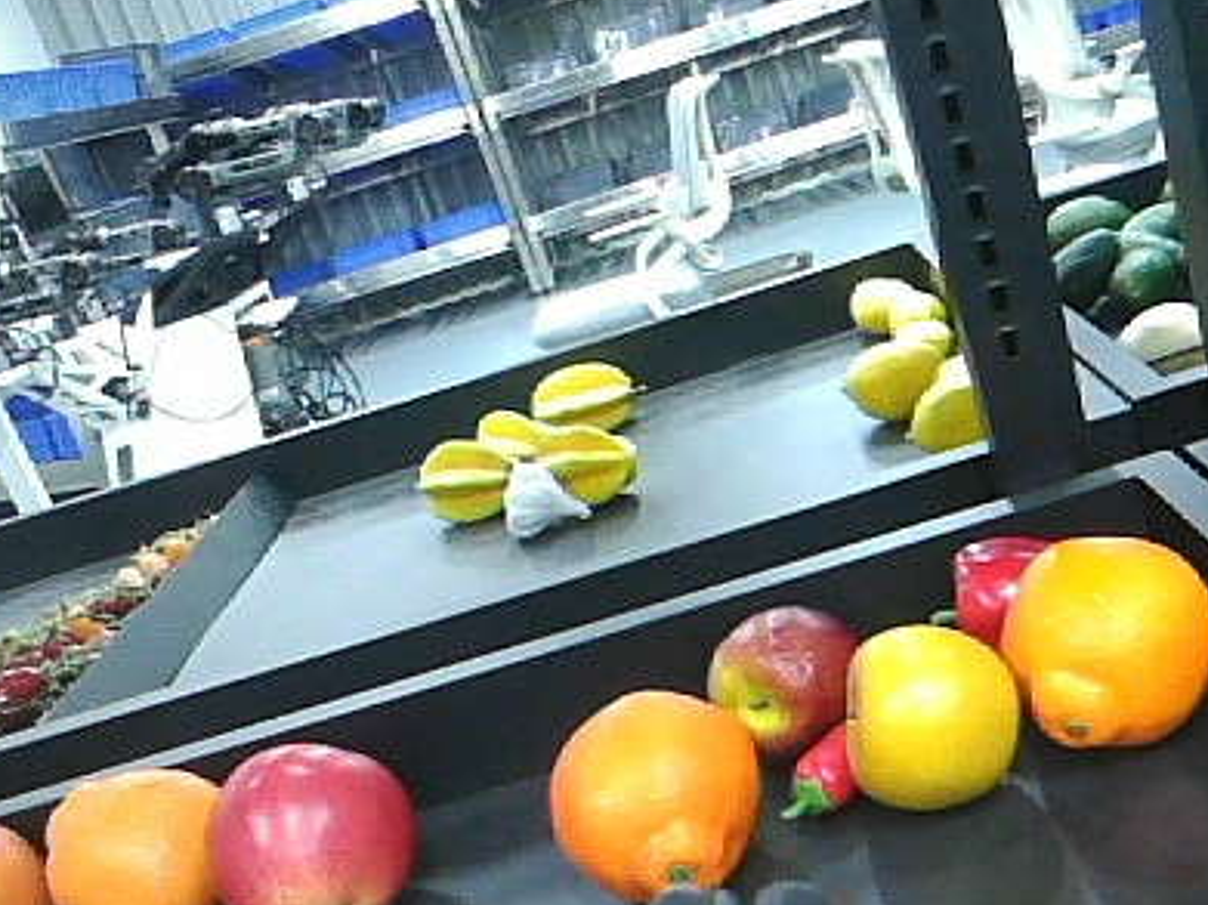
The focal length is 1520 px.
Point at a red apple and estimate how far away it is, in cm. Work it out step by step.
Position in the image: (310, 820)
Endpoints: (211, 847), (415, 847)
Apparent size = 415 − 211 = 204 px
True size ≈ 9.2 cm
Depth = focal length × true size ÷ apparent size = 1520 × 9.2 ÷ 204 = 68.5 cm
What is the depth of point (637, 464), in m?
1.27
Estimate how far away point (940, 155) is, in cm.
76.0
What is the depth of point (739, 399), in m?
1.46
